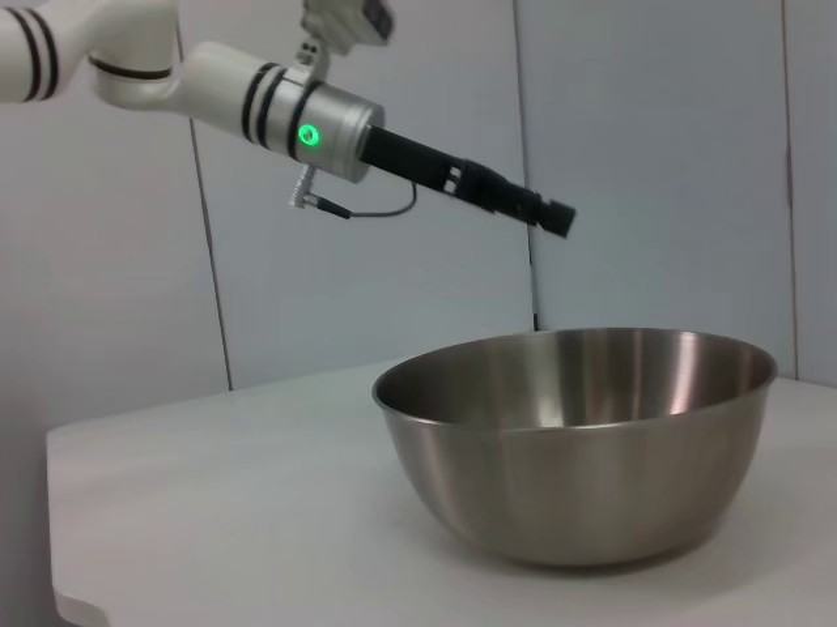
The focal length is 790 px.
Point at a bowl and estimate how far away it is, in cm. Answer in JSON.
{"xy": [591, 447], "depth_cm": 36.0}
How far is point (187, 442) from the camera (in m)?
0.694
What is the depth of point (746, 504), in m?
0.463
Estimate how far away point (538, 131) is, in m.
0.943
